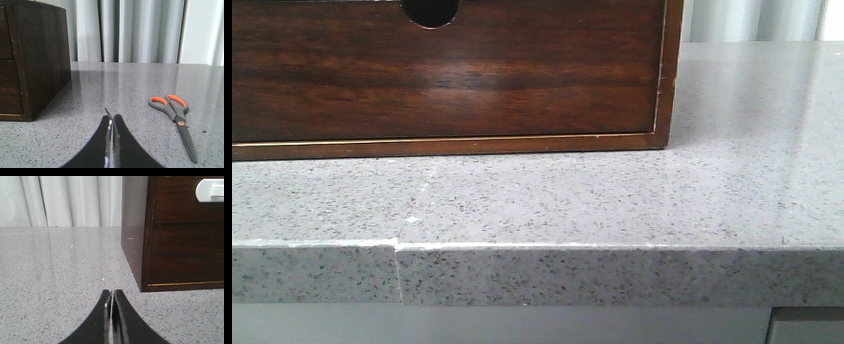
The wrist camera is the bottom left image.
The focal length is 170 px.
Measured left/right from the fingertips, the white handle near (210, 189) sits 13.5 cm right.
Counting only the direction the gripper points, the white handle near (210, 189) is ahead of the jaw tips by 15.2 cm.
